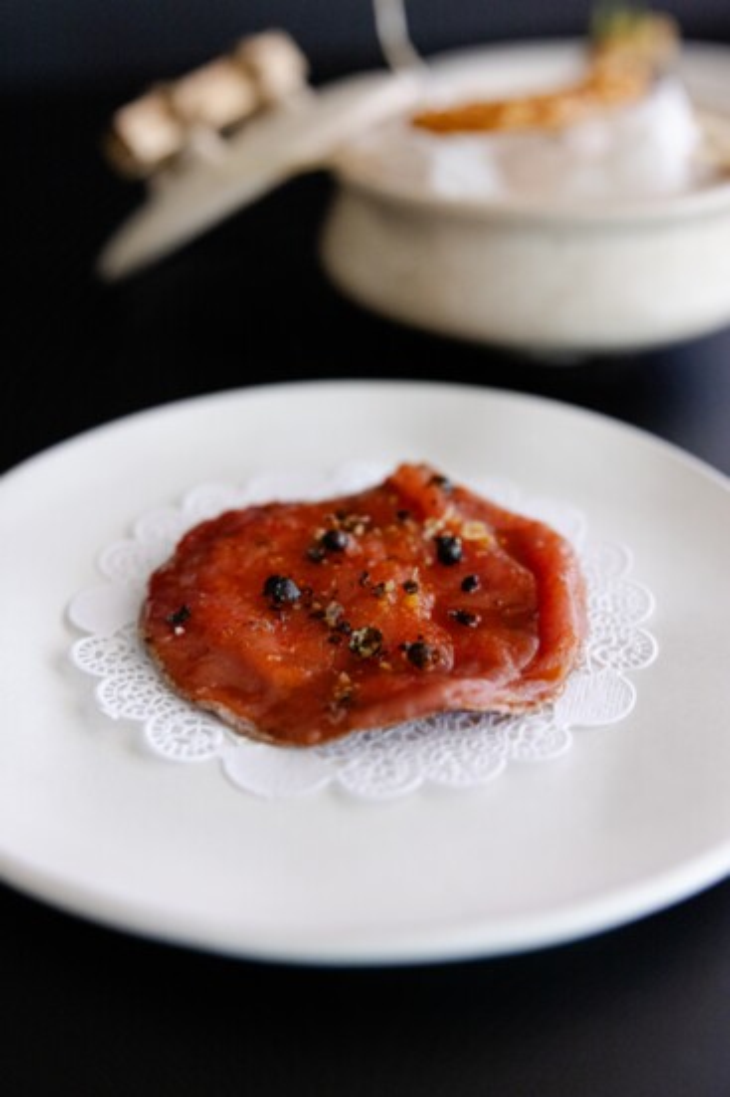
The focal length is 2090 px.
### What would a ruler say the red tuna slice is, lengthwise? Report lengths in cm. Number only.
9.1

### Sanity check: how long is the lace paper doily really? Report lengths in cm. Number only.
11.2

